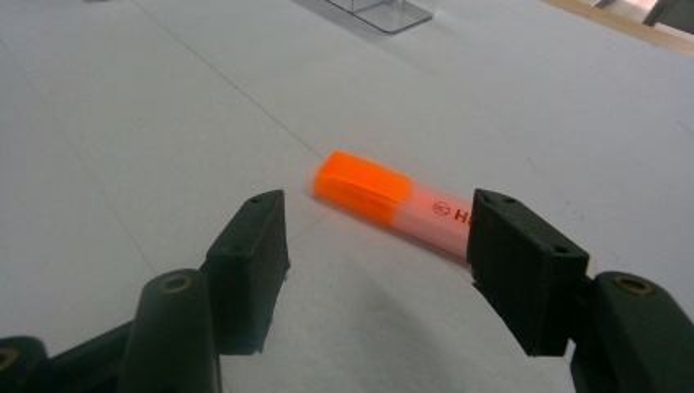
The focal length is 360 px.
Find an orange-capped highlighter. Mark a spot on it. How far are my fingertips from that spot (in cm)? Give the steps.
Where the fingertips would meet: at (374, 216), depth ~ 11.2 cm
Orange-capped highlighter: at (413, 208), depth ~ 15.1 cm
Ahead = object depth - fingertip depth = 15.1 - 11.2 = 3.9 cm
Right of the fingertips ~ 1.9 cm
Down from the fingertips ~ -0.1 cm
Straight-line distance = sqrt(ahead**2 + right**2 + down**2) = sqrt(3.9**2 + 1.9**2 + (-0.1)**2) = 4.3 cm
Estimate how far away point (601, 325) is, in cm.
6.1
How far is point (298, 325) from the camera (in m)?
0.131
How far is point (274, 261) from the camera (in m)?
0.087
